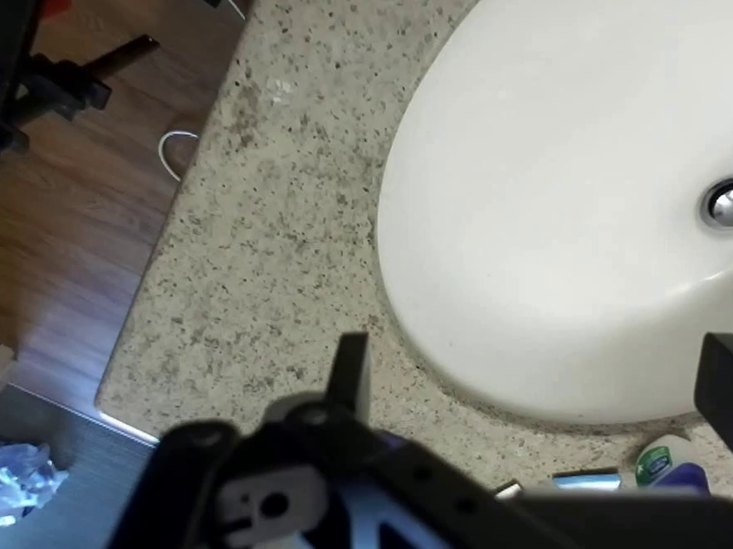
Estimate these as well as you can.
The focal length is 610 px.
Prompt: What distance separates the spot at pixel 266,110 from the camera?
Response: 35.7 cm

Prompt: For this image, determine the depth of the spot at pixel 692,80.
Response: 39.8 cm

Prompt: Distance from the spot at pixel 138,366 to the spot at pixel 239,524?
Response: 43.4 cm

